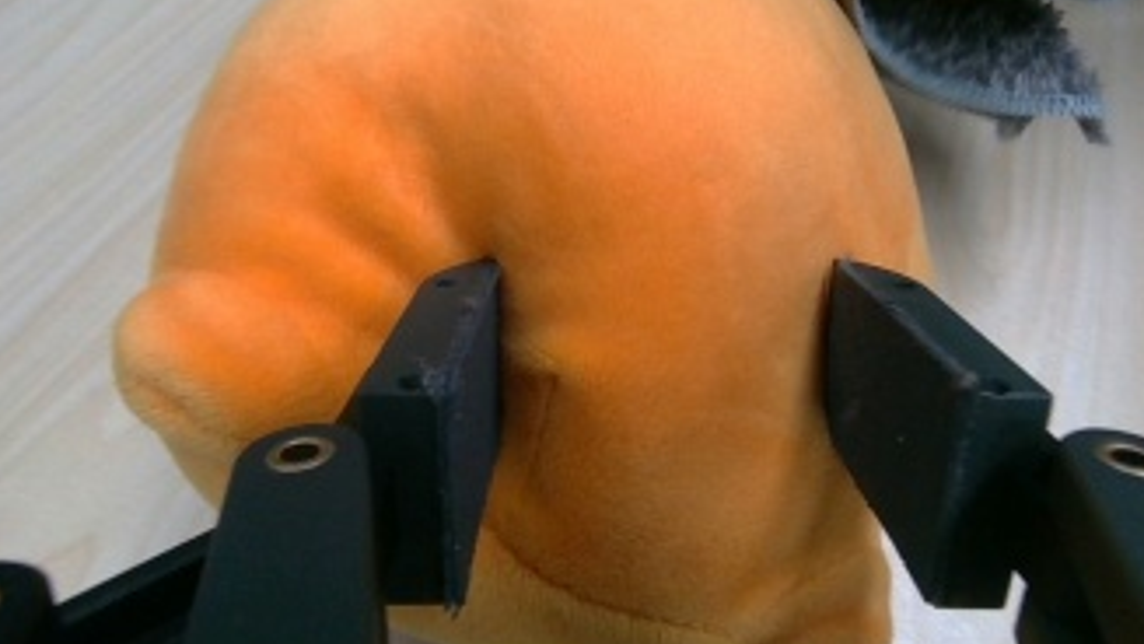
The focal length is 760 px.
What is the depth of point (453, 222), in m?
0.092
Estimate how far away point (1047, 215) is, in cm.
20.5
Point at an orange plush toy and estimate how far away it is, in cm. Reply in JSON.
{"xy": [554, 85], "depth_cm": 8.6}
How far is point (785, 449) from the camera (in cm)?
9.2
